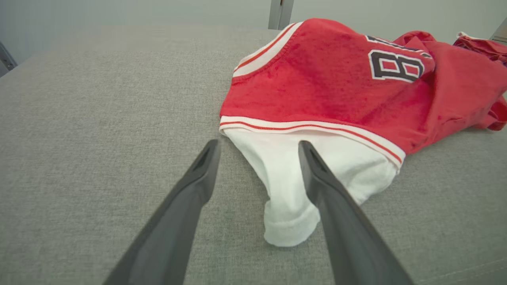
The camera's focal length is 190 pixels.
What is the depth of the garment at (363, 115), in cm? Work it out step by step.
True size ≈ 15.7 cm
Opposite edges: (309, 19), (396, 172)
Apparent size = sqrt((396 - 309)^2 + (172 - 19)^2) = 176 px
Depth = focal length * true size / apparent size = 190 * 15.7 / 176 = 16.9 cm
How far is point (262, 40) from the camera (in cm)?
34.5
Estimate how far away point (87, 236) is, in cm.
12.5
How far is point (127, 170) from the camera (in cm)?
15.4
